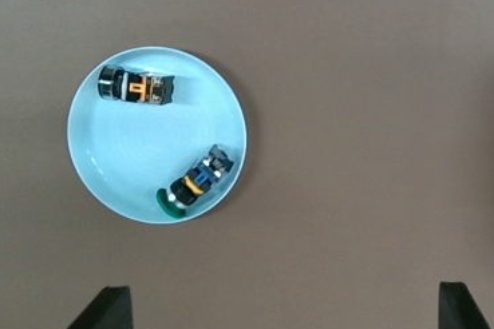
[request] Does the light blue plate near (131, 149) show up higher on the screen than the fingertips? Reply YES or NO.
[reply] YES
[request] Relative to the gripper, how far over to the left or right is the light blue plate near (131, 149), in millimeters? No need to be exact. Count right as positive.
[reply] -192
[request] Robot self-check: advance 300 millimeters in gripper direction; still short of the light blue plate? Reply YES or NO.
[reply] YES
